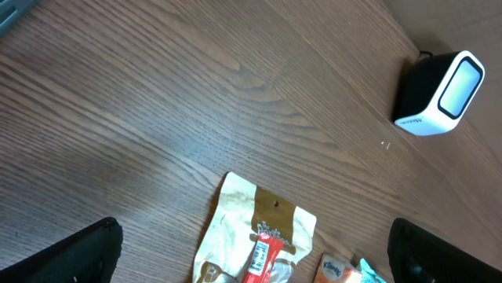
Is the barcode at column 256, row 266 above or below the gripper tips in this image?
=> Below
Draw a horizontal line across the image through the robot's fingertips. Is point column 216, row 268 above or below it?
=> Below
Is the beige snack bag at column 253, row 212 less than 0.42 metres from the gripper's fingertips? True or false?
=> True
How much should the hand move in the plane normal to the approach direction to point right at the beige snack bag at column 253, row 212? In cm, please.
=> right by 0.3, then down by 12.5
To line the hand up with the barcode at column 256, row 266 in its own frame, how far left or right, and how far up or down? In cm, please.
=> right by 0.6, then down by 16.4
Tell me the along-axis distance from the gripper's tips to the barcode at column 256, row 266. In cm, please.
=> 11.2
